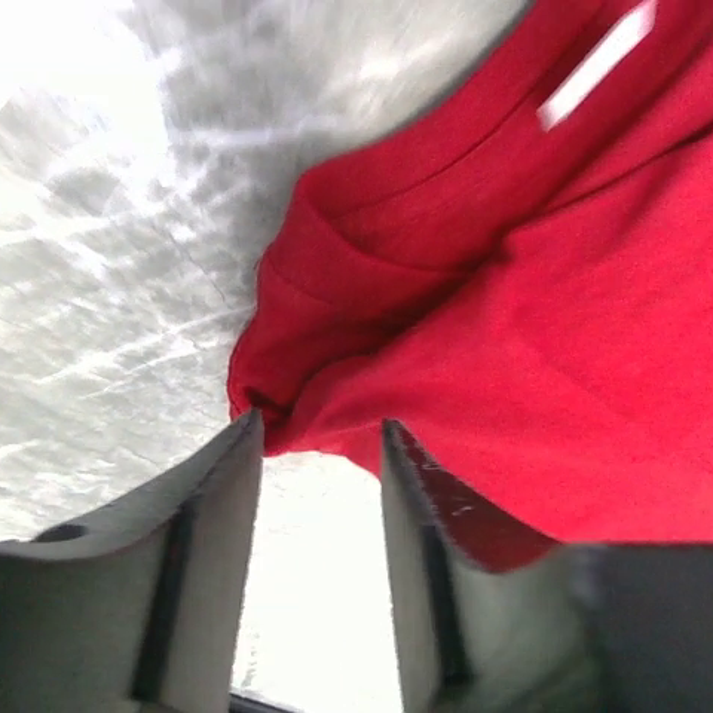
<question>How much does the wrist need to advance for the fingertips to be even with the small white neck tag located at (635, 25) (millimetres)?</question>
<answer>67 millimetres</answer>
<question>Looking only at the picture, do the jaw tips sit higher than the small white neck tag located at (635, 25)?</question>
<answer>no</answer>
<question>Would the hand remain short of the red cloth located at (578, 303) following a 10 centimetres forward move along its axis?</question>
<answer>no</answer>
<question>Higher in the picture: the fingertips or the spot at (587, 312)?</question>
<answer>the spot at (587, 312)</answer>
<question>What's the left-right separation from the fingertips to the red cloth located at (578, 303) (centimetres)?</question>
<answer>right: 8.0 centimetres</answer>
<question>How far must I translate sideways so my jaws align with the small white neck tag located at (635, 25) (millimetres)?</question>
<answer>right: 74 millimetres</answer>
